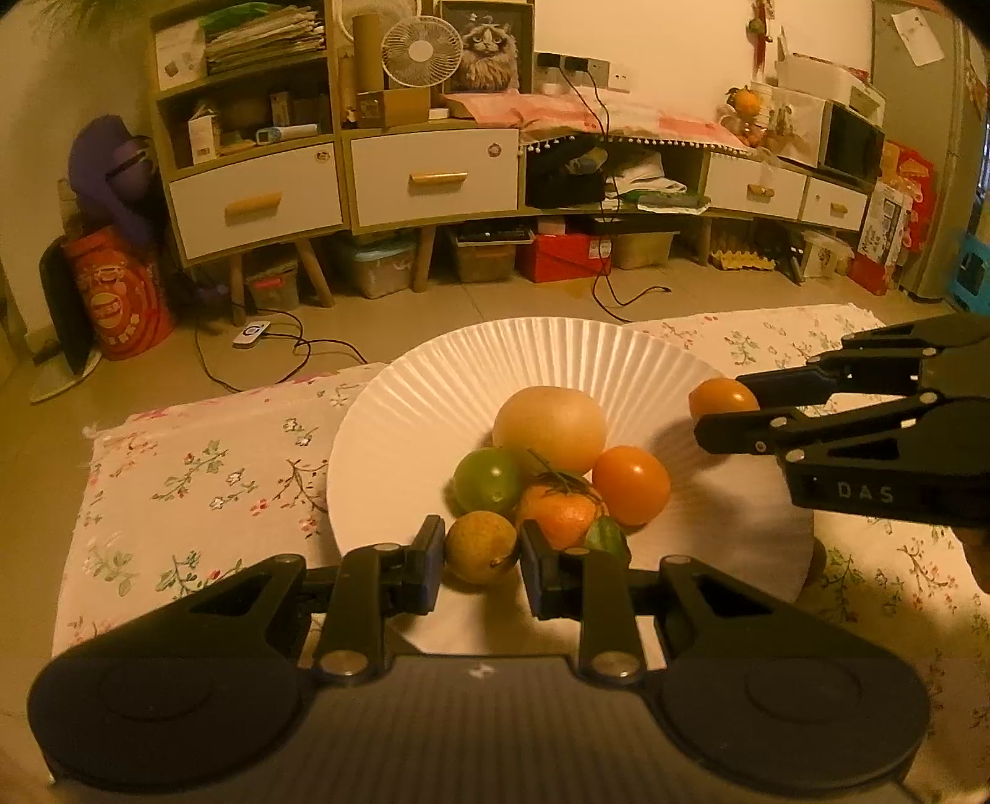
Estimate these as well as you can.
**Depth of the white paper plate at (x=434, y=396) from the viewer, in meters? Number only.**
0.231

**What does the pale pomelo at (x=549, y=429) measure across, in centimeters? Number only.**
5.2

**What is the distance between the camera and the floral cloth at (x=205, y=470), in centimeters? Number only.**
22.7

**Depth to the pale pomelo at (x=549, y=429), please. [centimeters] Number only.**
19.0

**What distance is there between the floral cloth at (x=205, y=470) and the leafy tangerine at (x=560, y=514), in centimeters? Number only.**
19.5

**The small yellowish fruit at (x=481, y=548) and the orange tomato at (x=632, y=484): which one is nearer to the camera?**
small yellowish fruit

